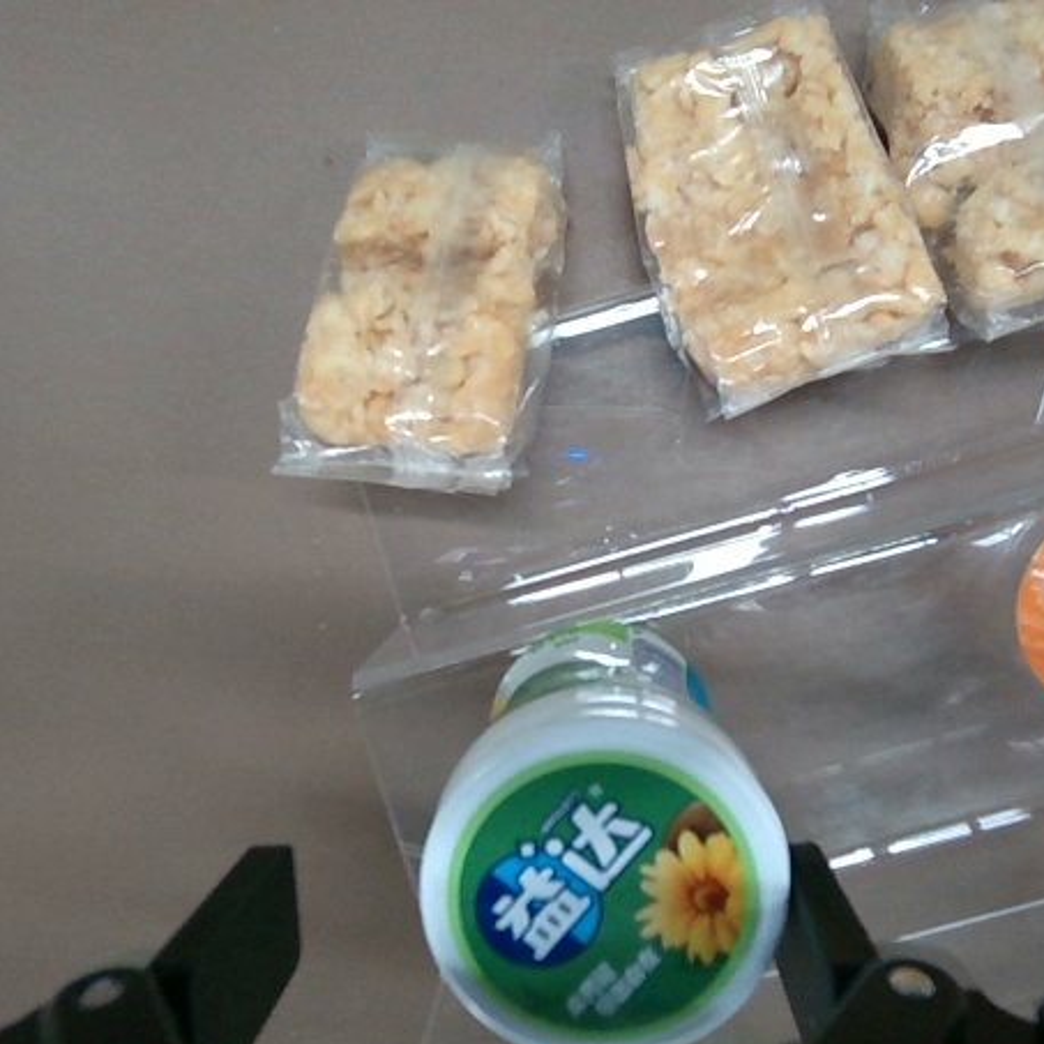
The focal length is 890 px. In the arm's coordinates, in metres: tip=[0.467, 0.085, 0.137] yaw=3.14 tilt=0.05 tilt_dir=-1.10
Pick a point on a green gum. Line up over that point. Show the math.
Green gum: at (604, 874)
Going straight down, the gripper lands at: (542, 859)
Error right in the picture ≈ 0.012 m
Error up in the picture ≈ 0.007 m
Picture right, in the arm's axes = (cos(yaw), sin(yaw)) = (cos(3.14), sin(3.14)) = (-1.000, 0.002)
Picture up, in the arm's axes = (-sin(yaw), cos(yaw)) = (-0.002, -1.000)
Move = error right × picture right + error up × picture up = 0.012 × (-1.000, 0.002) + 0.007 × (-0.002, -1.000) = (-0.012, -0.007) m
Goal = tip + move = (0.467, 0.085) + (-0.012, -0.007) = (0.455, 0.078) m
Length of the move = √((-0.012)² + (-0.007)²) = 0.014 m
Lined up already (within 0.02 m)? 0.014 < 0.02, so yes
